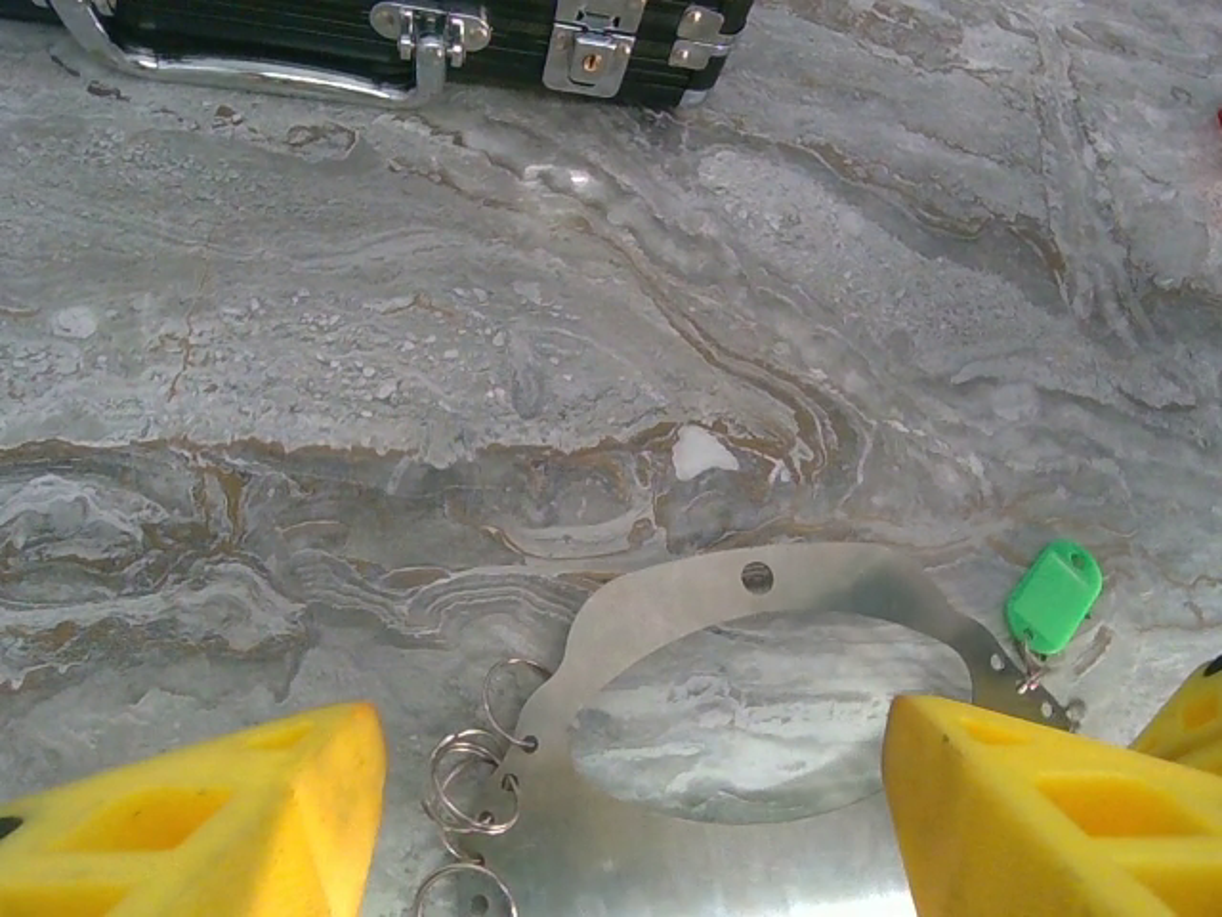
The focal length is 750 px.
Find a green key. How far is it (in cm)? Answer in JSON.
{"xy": [1054, 593], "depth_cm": 24.6}
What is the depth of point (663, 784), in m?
0.196
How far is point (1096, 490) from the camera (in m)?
0.275
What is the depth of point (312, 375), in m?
0.213
